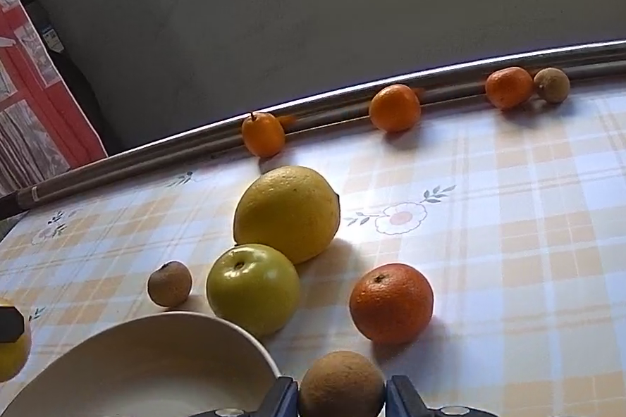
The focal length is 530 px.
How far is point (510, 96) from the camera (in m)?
0.341
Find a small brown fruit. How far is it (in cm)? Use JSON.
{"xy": [170, 285], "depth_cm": 30.0}
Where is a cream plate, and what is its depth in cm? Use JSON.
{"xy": [163, 368], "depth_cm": 26.0}
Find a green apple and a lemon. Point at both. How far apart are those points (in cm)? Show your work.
Green apple: at (253, 291), depth ≈ 24.5 cm
Lemon: at (288, 212), depth ≈ 27.2 cm
Gap across the image ≈ 4.2 cm
Depth gap = 27.2 - 24.5 = 2.7 cm
Total distance = √(gap across the image² + depth gap²) = √(4.2² + 2.7²) = 5.0 cm
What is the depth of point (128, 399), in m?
0.256
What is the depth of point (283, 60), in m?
1.404
